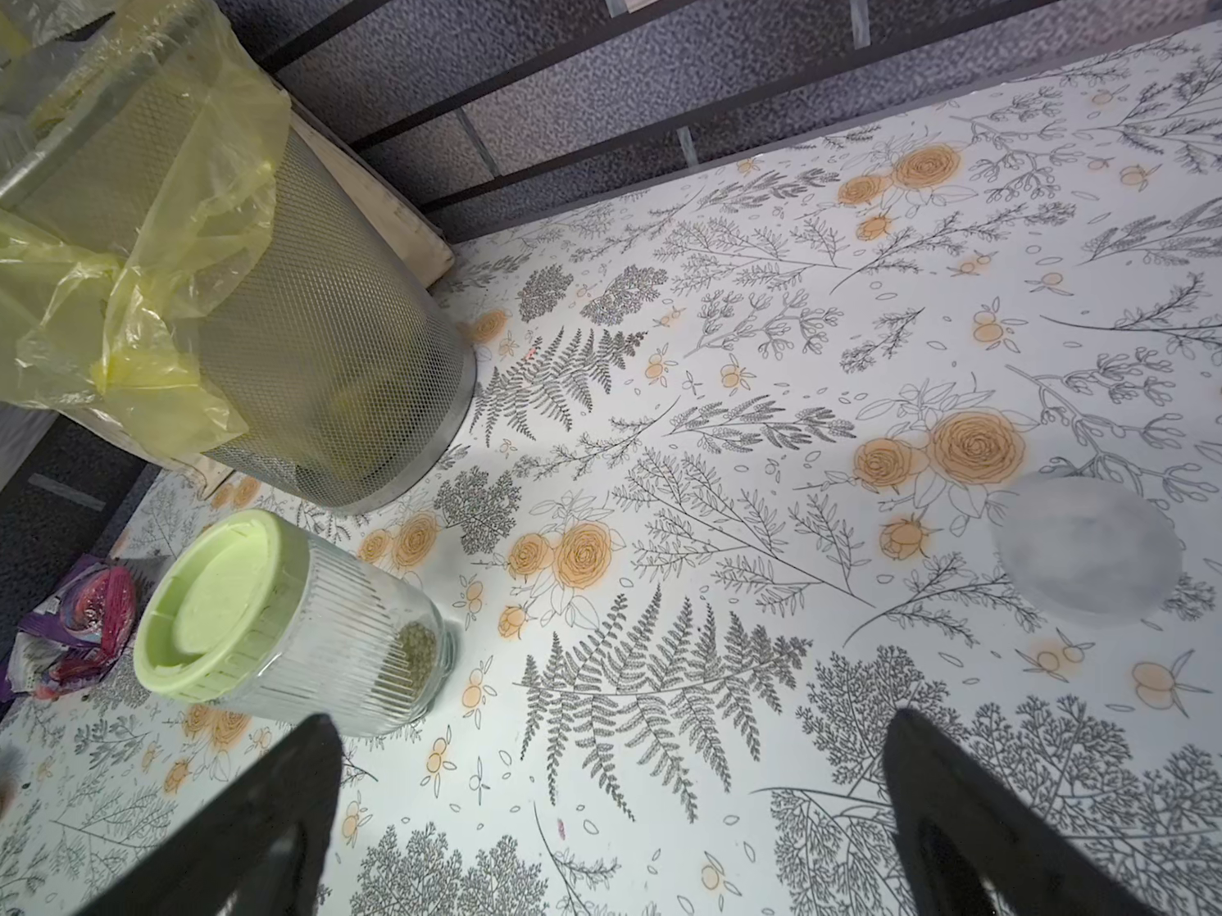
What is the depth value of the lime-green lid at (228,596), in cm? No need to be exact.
Approx. 25 cm.
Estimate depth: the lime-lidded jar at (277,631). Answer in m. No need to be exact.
Approx. 0.24 m.
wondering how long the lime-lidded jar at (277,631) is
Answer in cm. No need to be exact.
Approx. 14 cm.
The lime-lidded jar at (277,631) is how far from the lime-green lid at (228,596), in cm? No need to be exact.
Approx. 4 cm.
